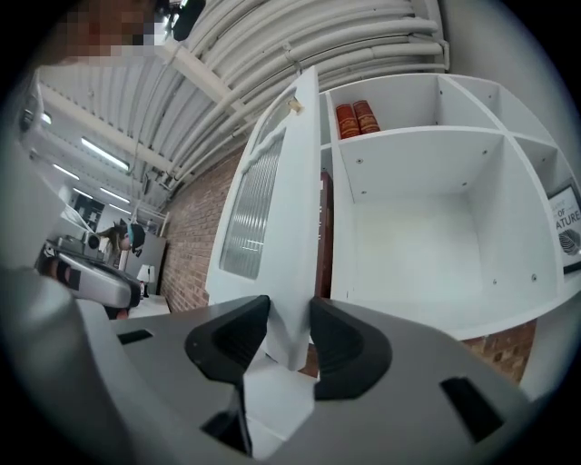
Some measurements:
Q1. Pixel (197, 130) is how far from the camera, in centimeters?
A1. about 105.9 centimeters

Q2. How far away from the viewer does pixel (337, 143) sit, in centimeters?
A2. about 24.2 centimeters

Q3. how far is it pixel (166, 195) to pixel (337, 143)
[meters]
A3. about 3.821 meters

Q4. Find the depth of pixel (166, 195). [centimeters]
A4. about 251.0 centimeters

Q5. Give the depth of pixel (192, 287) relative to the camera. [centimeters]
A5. about 94.4 centimeters

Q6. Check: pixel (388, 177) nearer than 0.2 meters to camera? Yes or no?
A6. no

